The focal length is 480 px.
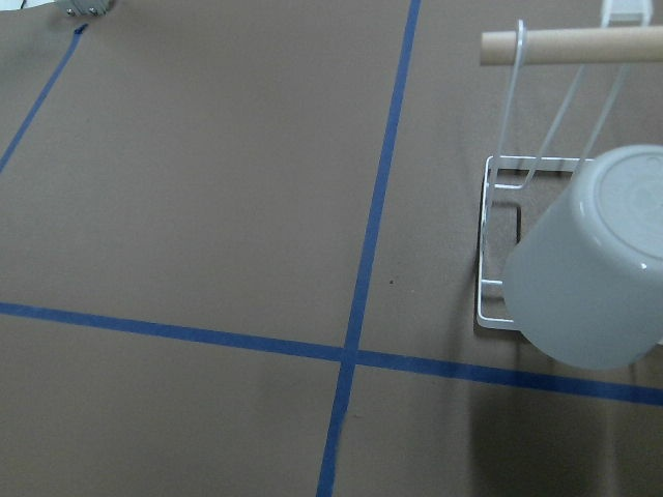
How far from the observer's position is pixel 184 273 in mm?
385

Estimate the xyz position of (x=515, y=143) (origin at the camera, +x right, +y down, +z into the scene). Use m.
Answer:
(0.145, -0.082, 0.380)

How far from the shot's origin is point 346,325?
0.337 m

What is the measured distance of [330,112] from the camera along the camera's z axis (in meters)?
0.435

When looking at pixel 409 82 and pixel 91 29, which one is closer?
pixel 409 82

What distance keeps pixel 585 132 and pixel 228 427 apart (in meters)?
0.342

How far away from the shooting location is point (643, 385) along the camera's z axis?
0.282 m

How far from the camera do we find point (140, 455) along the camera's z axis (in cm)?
32.3

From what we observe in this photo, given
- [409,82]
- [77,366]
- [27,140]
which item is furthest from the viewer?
[27,140]

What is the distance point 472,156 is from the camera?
0.382m

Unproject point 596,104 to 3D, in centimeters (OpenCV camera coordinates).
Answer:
(21.0, -11.4, 38.1)

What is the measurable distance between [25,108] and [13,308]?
0.826 ft

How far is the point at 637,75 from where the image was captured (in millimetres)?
387

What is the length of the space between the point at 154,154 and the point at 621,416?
42.3 cm

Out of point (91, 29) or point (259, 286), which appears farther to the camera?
point (91, 29)

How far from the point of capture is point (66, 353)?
0.372 meters

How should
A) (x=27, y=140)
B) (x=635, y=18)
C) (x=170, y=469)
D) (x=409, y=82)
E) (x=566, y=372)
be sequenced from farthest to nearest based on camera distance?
(x=27, y=140)
(x=409, y=82)
(x=170, y=469)
(x=566, y=372)
(x=635, y=18)

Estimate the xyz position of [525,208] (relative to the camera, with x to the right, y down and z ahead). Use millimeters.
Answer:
(140, -28, 347)

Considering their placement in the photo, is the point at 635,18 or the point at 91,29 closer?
the point at 635,18

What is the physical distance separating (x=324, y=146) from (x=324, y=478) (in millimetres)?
261

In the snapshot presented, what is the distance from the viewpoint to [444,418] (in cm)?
29.6

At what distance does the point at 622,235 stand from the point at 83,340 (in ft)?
1.213
